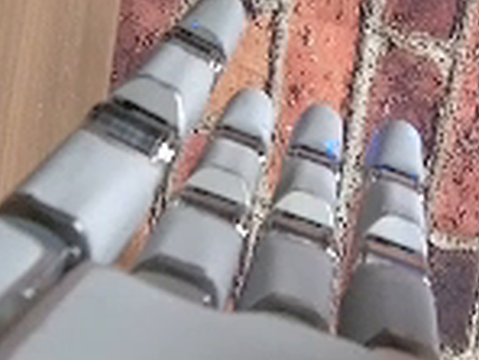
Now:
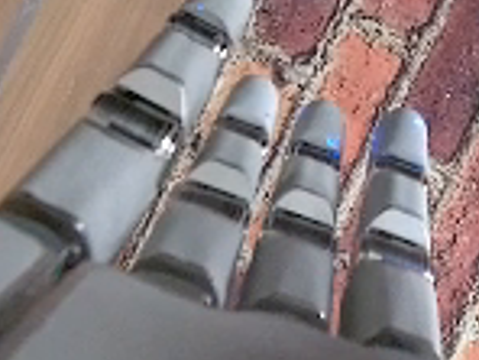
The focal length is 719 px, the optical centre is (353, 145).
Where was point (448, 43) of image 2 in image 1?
out of view
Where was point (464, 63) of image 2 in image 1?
out of view
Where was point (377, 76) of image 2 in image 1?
out of view
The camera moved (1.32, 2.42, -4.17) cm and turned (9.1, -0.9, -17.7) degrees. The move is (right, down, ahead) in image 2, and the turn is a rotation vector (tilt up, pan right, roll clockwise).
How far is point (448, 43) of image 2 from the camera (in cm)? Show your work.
Match in image 1: out of view, so can't triangulate
Depth by eye ≈ 59.3 cm
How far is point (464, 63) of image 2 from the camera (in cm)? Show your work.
Match in image 1: out of view, so can't triangulate
Depth by eye ≈ 59.5 cm
